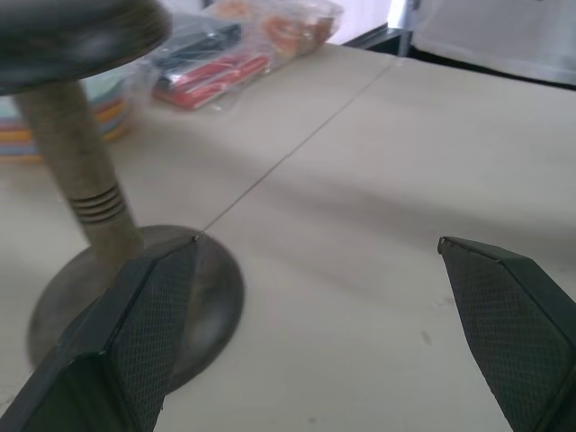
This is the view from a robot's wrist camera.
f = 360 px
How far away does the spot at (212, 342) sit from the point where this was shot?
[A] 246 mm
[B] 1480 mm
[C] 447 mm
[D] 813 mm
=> [A] 246 mm
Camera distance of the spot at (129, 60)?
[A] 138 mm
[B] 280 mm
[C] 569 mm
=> [A] 138 mm
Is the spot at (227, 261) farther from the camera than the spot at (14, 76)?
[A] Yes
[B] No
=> [A] Yes
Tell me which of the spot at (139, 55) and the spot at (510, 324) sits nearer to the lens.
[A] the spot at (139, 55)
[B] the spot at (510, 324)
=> [B] the spot at (510, 324)
